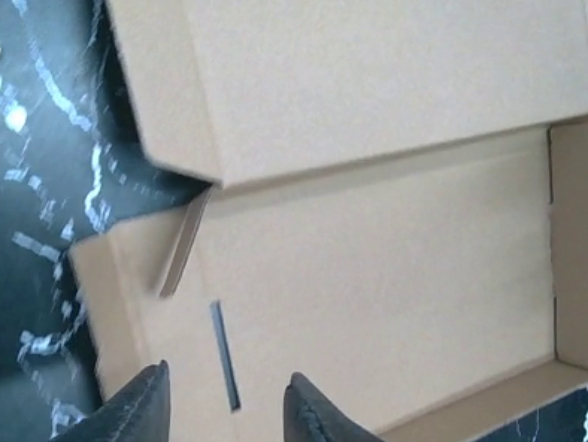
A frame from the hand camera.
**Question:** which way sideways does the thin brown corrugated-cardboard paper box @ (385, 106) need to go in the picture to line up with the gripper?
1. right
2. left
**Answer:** 2

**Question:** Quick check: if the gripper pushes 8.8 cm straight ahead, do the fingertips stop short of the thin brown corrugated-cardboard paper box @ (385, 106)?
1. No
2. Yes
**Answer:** 2

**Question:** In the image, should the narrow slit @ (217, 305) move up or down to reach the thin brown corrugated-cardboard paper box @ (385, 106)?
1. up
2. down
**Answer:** 1

